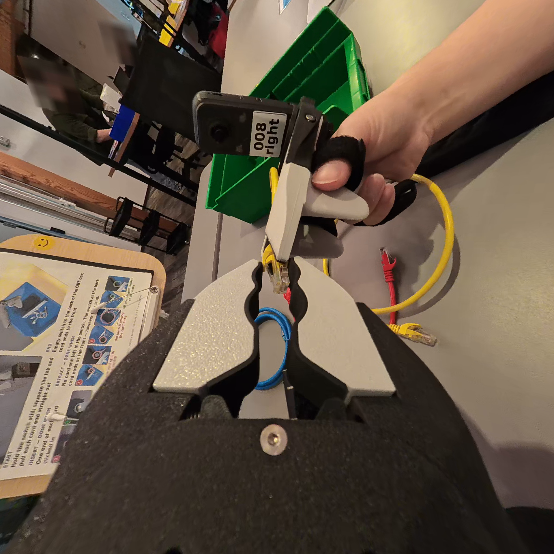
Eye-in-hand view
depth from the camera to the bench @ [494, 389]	18.4 centimeters.
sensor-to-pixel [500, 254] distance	20.5 centimeters.
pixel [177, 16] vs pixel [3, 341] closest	Pixel [3, 341].
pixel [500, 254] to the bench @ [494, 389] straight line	11.4 centimeters.
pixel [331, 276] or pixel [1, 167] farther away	Pixel [1, 167].
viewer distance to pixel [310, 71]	40.4 centimeters.
